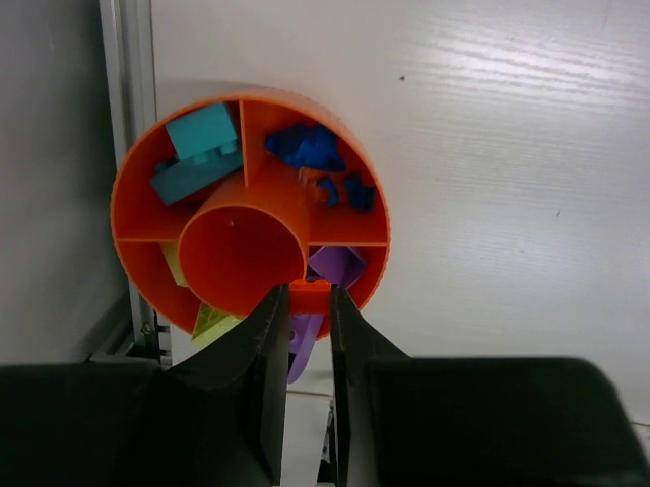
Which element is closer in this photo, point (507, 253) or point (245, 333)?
point (245, 333)

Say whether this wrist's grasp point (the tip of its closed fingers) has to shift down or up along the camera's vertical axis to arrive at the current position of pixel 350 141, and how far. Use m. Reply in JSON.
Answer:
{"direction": "up", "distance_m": 0.067}

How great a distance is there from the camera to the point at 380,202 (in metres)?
0.211

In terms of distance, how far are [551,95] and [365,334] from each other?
255 millimetres

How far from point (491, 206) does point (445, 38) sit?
4.88 inches

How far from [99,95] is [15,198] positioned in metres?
0.126

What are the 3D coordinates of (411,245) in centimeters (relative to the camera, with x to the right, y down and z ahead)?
(6.6, 0.1, 31.5)

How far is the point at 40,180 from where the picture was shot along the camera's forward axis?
0.302m

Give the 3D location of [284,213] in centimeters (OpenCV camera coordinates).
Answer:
(-2.1, -1.4, 18.6)

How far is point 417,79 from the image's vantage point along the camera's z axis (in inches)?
10.35

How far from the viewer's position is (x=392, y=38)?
0.827 feet

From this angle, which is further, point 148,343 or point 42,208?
point 148,343

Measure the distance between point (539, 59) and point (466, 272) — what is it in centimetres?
16.1

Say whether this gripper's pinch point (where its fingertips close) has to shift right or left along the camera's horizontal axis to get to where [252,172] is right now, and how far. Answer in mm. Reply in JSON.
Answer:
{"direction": "left", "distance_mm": 33}

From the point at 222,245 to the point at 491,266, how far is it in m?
0.215

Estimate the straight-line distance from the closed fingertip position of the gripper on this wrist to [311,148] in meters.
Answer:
0.099

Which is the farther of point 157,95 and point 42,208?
point 42,208

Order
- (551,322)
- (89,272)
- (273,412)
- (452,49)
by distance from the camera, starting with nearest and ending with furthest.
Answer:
1. (273,412)
2. (452,49)
3. (551,322)
4. (89,272)

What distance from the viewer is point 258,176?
0.213 m

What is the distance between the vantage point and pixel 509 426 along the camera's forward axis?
0.030 meters

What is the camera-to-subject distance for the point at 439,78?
0.861 feet

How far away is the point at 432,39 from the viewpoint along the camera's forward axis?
0.828 feet

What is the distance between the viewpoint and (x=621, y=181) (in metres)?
0.291

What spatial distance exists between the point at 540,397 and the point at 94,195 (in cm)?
42.2

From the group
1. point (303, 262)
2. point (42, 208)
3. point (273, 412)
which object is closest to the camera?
point (273, 412)

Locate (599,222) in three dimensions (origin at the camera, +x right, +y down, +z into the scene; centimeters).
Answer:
(21.0, -1.7, 30.5)

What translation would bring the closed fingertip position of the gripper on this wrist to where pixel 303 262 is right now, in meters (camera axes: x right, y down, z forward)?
(-0.006, -0.010, 0.041)
